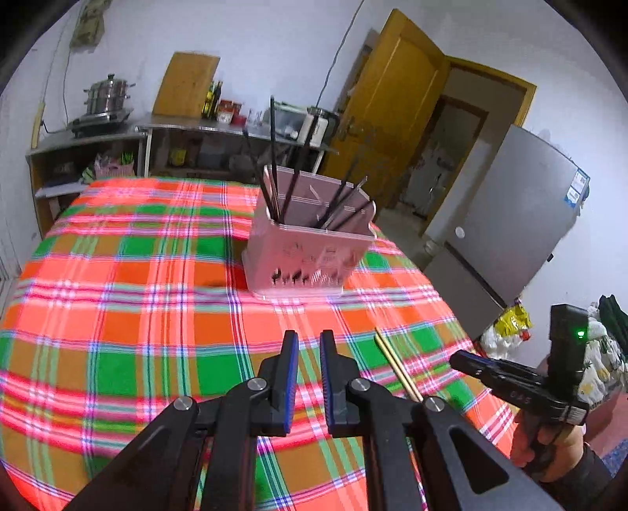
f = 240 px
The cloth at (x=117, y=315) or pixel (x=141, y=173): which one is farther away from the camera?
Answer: pixel (x=141, y=173)
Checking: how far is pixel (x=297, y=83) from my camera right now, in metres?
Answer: 1.320
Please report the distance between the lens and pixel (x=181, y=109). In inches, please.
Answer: 41.7
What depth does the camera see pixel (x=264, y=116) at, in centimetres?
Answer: 140.6
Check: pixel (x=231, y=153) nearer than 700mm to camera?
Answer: no
